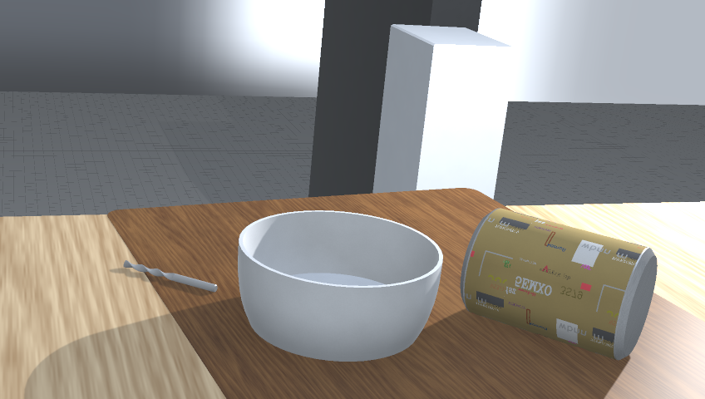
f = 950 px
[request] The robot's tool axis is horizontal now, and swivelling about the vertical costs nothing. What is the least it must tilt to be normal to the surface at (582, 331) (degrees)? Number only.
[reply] 21
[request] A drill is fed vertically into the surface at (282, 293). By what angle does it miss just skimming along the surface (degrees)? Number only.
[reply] 2
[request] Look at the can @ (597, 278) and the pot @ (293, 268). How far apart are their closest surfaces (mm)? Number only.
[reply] 16
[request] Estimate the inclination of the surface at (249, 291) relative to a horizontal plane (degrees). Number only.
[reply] 84
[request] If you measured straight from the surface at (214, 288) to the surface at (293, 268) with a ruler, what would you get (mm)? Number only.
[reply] 58
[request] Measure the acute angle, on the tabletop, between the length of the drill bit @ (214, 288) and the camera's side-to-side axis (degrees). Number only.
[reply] 23
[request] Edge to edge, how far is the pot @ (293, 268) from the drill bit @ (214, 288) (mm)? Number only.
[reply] 26
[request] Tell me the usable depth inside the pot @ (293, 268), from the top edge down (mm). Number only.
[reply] 44
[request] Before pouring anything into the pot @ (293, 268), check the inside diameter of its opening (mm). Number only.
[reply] 125
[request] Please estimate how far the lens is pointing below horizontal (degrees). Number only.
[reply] 18
